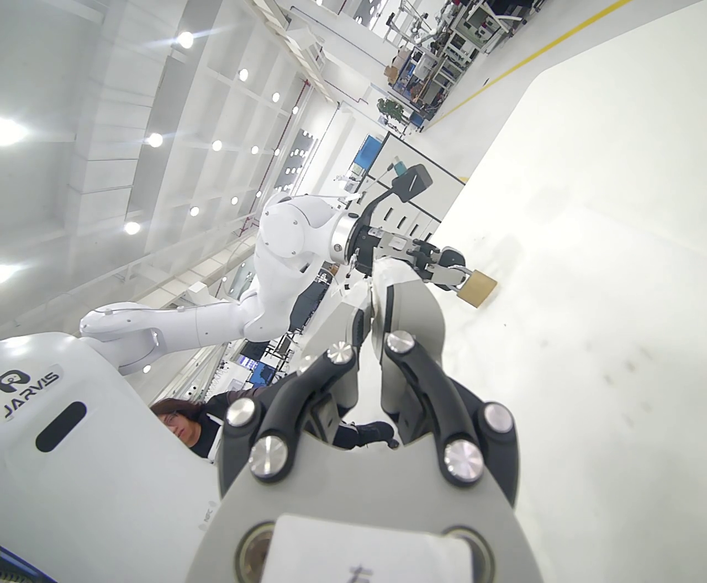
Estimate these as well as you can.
The camera is separated from the padlock at (478,288) by 0.355m.
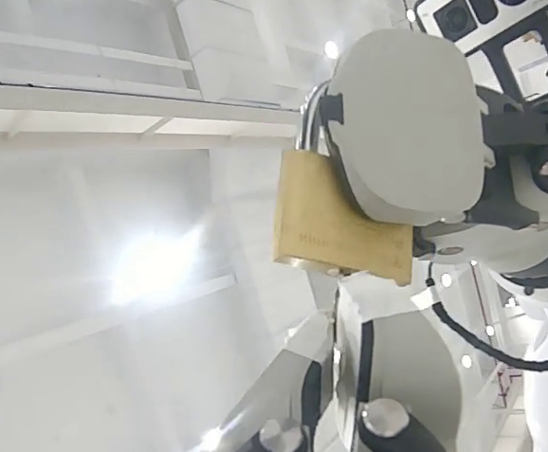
The camera is separated from the spot at pixel (170,440) by 3.307m.
